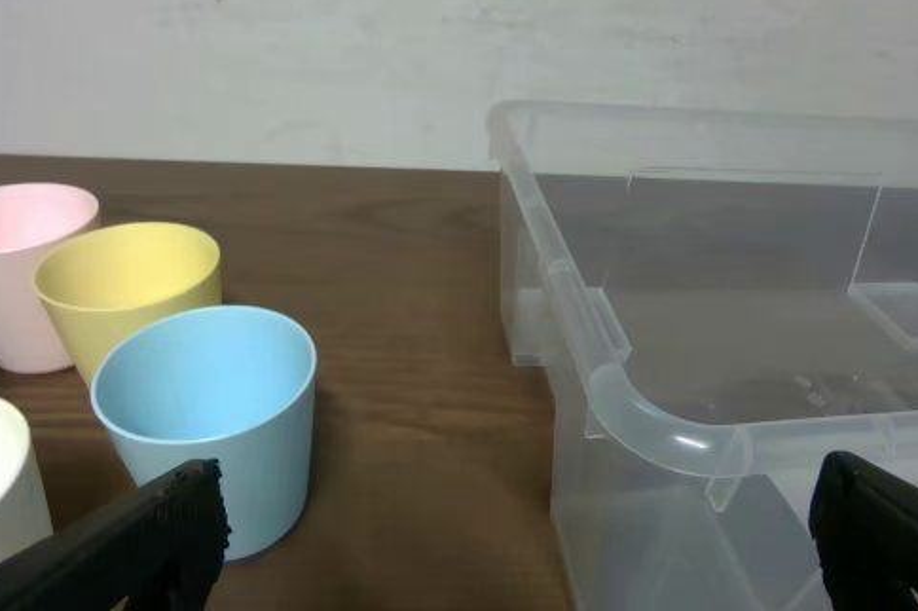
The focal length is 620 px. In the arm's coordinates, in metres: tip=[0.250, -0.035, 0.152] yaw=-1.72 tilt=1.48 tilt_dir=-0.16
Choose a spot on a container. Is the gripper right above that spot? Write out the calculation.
Container: at (761, 317)
Spot straight below the gripper: below the image
Offset right in the image ≈ 0.199 m
Offset up in the image ≈ 0.292 m
Image right, in the arm's axes = (cos(yaw), sin(yaw)) = (cos(-1.72), sin(-1.72)) = (-0.149, -0.989)
Image up, in the arm's axes = (-sin(yaw), cos(yaw)) = (0.989, -0.149)
Move = offset right * image right + offset up * image up = 0.199 * (-0.149, -0.989) + 0.292 * (0.989, -0.149) = (0.259, -0.240) m
New position = tip + move = (0.250, -0.035) + (0.259, -0.240) = (0.509, -0.275) m
Length of the move = sqrt(0.259^2 + (-0.240)^2) = 0.353 m
Lined up (within 0.02 m)? 0.353 >= 0.02, so no
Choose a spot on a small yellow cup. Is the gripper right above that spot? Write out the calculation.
Small yellow cup: at (126, 276)
Spot straight below the gripper: below the image
Offset right in the image ≈ -0.183 m
Offset up in the image ≈ 0.201 m
Image right, in the arm's axes = (cos(yaw), sin(yaw)) = (cos(-1.72), sin(-1.72)) = (-0.149, -0.989)
Image up, in the arm's axes = (-sin(yaw), cos(yaw)) = (0.989, -0.149)
Move = offset right * image right + offset up * image up = -0.183 * (-0.149, -0.989) + 0.201 * (0.989, -0.149) = (0.226, 0.151) m
New position = tip + move = (0.250, -0.035) + (0.226, 0.151) = (0.476, 0.116) m
Length of the move = sqrt(0.226^2 + 0.151^2) = 0.272 m
Lined up (within 0.02 m)? 0.272 >= 0.02, so no
